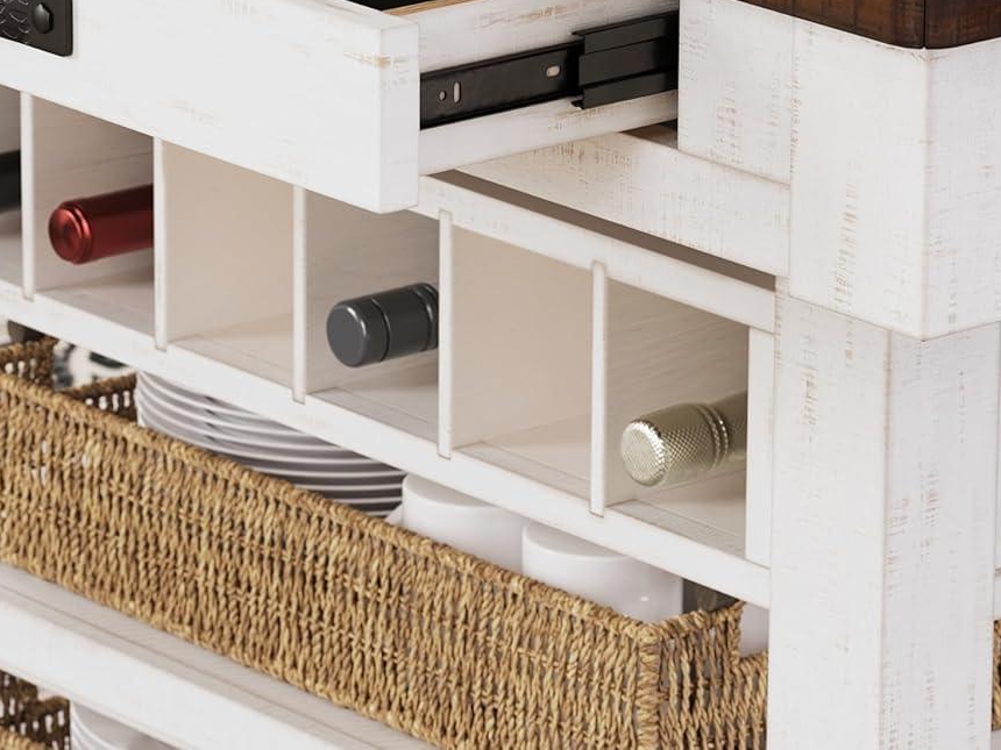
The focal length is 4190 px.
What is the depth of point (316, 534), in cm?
207.3
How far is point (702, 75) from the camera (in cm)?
165.1
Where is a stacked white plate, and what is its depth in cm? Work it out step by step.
Location: (267, 445)
Opposite edges: (134, 393), (399, 498)
Size in pixels = sqrt((399 - 134)^2 + (498 - 393)^2) = 285 px
True size: about 15.1 cm
Depth = focal length * true size / size in pixels = 4190 * 15.1 / 285 = 222.0 cm
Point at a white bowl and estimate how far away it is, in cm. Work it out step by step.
Location: (601, 575)
Opposite edges: (522, 543), (679, 606)
Size in pixels = sqrt((679 - 522)^2 + (606 - 543)^2) = 169 px
True size: about 8.0 cm
Depth = focal length * true size / size in pixels = 4190 * 8.0 / 169 = 198.3 cm
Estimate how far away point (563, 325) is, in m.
1.922
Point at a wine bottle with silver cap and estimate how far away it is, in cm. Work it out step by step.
Location: (686, 442)
Opposite edges: (622, 461), (745, 422)
Size in pixels = sqrt((745 - 622)^2 + (461 - 422)^2) = 129 px
True size: about 5.6 cm
Depth = focal length * true size / size in pixels = 4190 * 5.6 / 129 = 181.9 cm
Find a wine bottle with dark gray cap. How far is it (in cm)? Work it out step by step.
Location: (384, 325)
Opposite edges: (328, 341), (437, 309)
Size in pixels = sqrt((437 - 328)^2 + (341 - 309)^2) = 114 px
True size: about 5.2 cm
Depth = focal length * true size / size in pixels = 4190 * 5.2 / 114 = 191.1 cm
